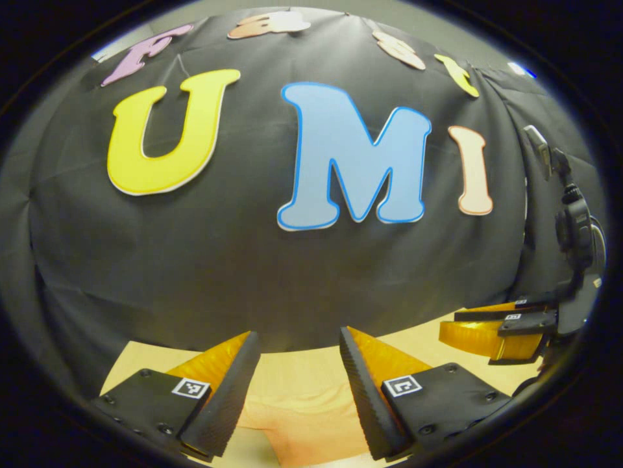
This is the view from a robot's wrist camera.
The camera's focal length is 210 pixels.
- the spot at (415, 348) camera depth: 455 millimetres
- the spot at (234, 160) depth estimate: 360 millimetres
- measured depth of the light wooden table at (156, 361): 335 millimetres
